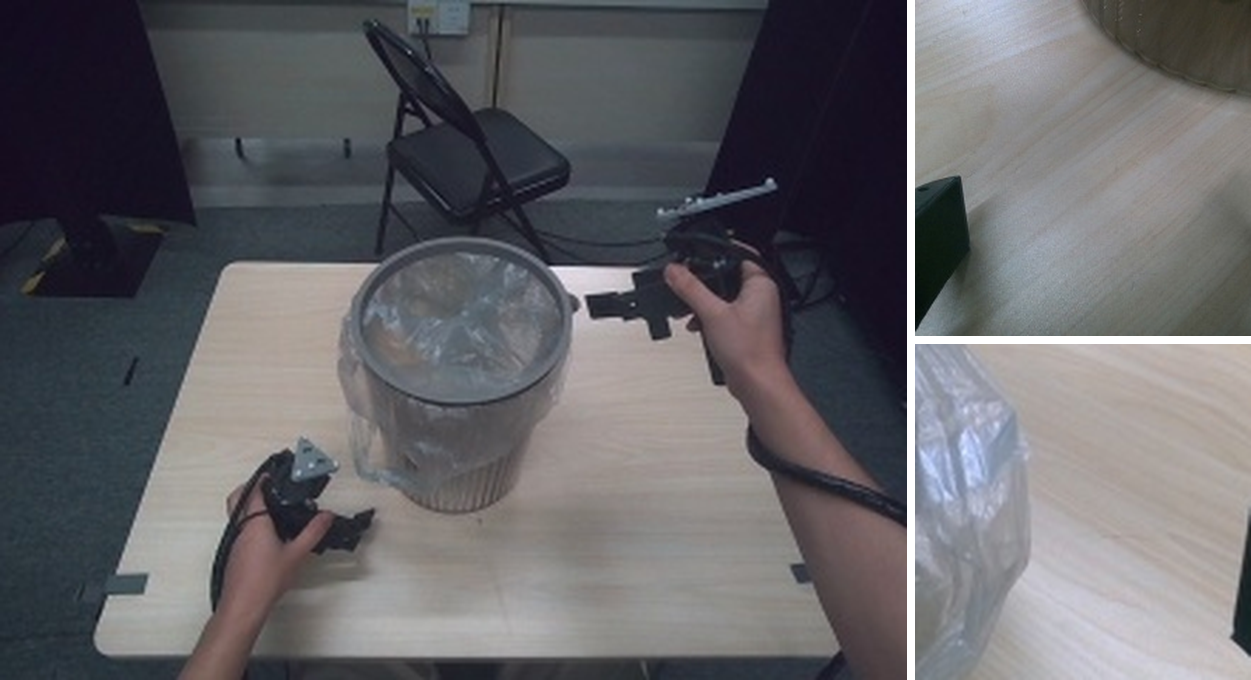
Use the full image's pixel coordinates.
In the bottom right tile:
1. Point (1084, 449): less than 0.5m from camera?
yes
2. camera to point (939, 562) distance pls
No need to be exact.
0.19m
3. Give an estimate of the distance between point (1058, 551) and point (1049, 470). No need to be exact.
0.06m
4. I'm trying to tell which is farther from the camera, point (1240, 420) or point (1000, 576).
point (1240, 420)
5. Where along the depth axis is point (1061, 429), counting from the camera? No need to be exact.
0.42m
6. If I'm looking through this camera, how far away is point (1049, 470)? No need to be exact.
0.40m
